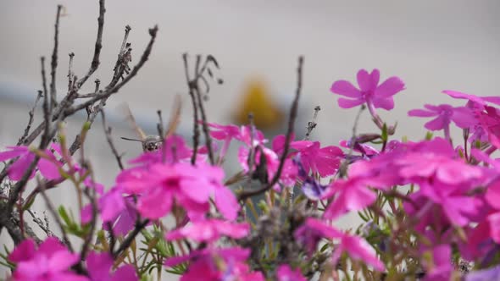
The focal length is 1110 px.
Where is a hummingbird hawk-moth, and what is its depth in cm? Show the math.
Position in the image: (154, 138)
Endpoints: (125, 140), (180, 114)
Apparent span = sqrt((180 - 125)^2 + (140 - 114)^2) = 61 px
Real span ≈ 1.8 cm
Depth = focal length * real span / apparent span = 1110 * 1.8 / 61 = 32.8 cm
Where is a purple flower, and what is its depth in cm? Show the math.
Position in the image: (343, 245)
Endpoints: (299, 227), (384, 266)
Apparent span = sqrt((384 - 299)^2 + (266 - 227)^2) = 94 px
Real span ≈ 2.3 cm
Depth = focal length * real span / apparent span = 1110 * 2.3 / 94 = 27.2 cm
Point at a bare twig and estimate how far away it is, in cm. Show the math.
Position in the image: (287, 139)
Endpoints: (260, 193), (302, 57)
Apparent span = sqrt((302 - 260)^2 + (193 - 57)^2) = 142 px
Real span ≈ 3.7 cm
Depth = focal length * real span / apparent span = 1110 * 3.7 / 142 = 28.9 cm
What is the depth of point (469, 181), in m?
0.28
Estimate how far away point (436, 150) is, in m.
0.29
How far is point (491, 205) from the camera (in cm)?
28.1
